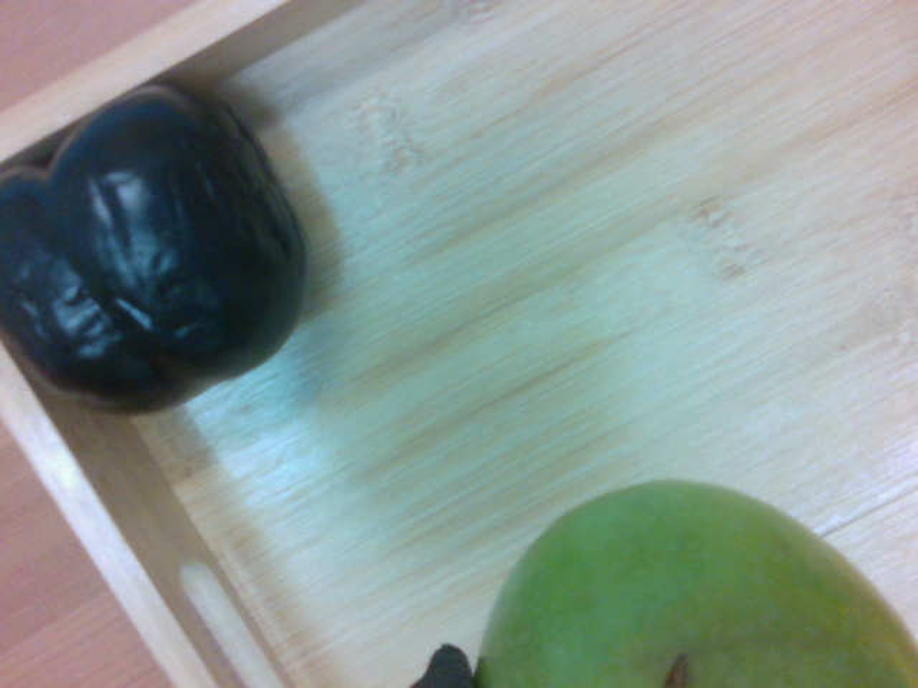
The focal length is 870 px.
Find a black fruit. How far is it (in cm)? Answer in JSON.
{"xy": [145, 274], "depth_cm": 15.7}
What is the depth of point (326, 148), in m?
0.203
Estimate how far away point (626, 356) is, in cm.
21.0
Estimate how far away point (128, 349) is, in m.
0.162
